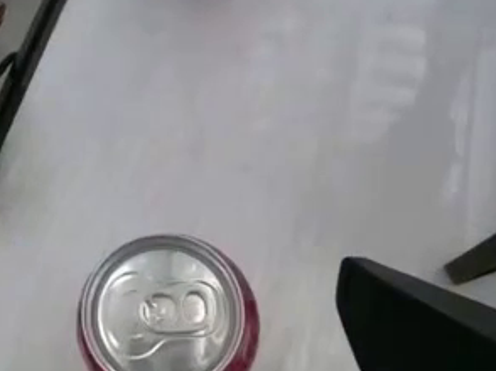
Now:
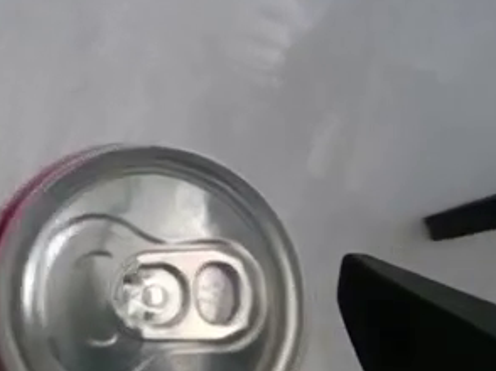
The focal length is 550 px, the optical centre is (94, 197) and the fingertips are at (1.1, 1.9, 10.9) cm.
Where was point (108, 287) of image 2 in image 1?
[137, 307]
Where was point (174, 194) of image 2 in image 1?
[171, 259]
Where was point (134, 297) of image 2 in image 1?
[150, 311]
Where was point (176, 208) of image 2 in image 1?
[172, 265]
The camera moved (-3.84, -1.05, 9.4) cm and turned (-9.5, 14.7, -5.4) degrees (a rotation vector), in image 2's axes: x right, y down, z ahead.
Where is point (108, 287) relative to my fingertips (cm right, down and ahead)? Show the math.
In image 1: (137, 307)
Lens distortion: small
Without the rotation = (137, 307) rotated by (9.5, -14.7, 5.4) degrees = (-11, 212)
Shift in x = -11 - 108 = -119 px
Pixels from centre = -11 - 94 = -105 px
Depth = (focal length * move right - pixels from centre * move ahead) / shift = (550 * (-3.84) - (-105) * 9.4) / (-119) = (-2112 - (-987)) / (-119) = -1125 / (-119) = 9.5 cm
Right of the camera = (x - centre x) * depth / focal length = (108 - 94) * 9.5 / 550 = 0.2 cm
Down from the camera = (y - centre y) * depth / focal length = (287 - 197) * 9.5 / 550 = 1.6 cm
From the fingertips = (right, down, depth) - fingertips = (0.2, 1.6, 9.5) - (1.1, 1.9, 10.9) = (-0.9, -0.3, -1.4) cm
Between the fingers? yes
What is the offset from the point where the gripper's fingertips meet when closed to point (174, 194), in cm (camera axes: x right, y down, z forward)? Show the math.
In image 1: (171, 259)
Lens distortion: small
Without the rotation = (171, 259) rotated by (9.5, -14.7, 5.4) degrees = (27, 167)
Shift in x = 27 - 174 = -147 px
Pixels from centre = 27 - 94 = -67 px
Depth = (focal length * move right - pixels from centre * move ahead) / shift = (550 * (-3.84) - (-67) * 9.4) / (-147) = (-2112 - (-629.8)) / (-147) = -1482.2 / (-147) = 10.1 cm
Right of the camera = (x - centre x) * depth / focal length = (174 - 94) * 10.1 / 550 = 1.5 cm
Down from the camera = (y - centre y) * depth / focal length = (194 - 197) * 10.1 / 550 = -0.1 cm
From the fingertips = (right, down, depth) - fingertips = (1.5, -0.1, 10.1) - (1.1, 1.9, 10.9) = (0.4, -2.0, -0.8) cm
Between the fingers? no
